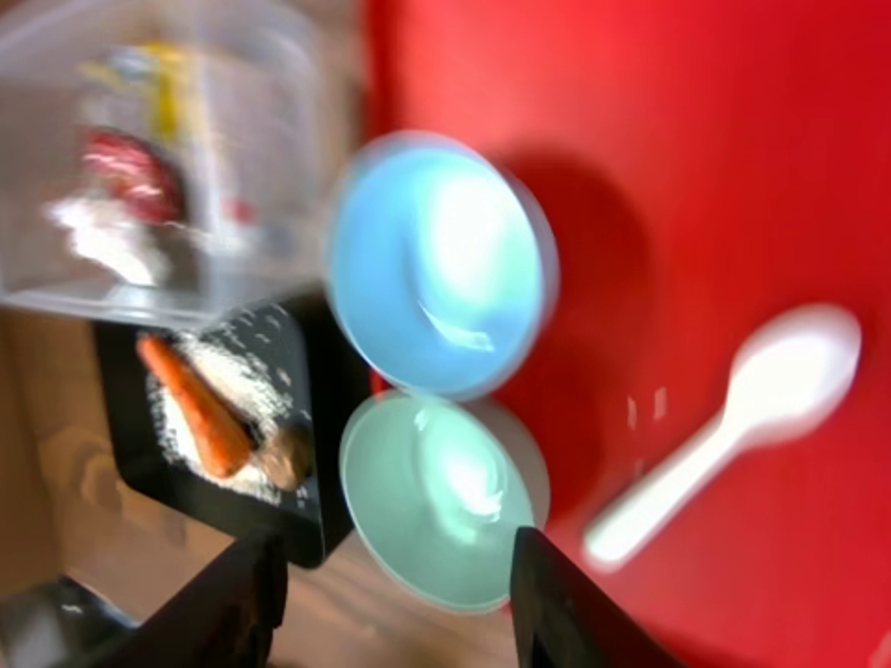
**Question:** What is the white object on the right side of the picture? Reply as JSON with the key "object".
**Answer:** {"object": "spoon"}

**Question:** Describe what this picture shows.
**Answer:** Seen from above between dark gripper fingers, a blue cup or bowl and a pale green one sit near a white utensil on a red surface, with a clear plastic bin and a black tray holding an orange item on the left.

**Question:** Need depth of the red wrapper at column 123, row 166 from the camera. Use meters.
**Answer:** around 0.458 meters

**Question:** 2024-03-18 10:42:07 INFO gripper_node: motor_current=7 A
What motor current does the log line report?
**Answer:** The log line reports a motor current of 7 A.

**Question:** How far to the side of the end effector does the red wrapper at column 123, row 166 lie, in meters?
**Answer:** left: 0.208 meters

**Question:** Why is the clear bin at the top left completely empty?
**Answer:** It isn't empty; it has several items in it.

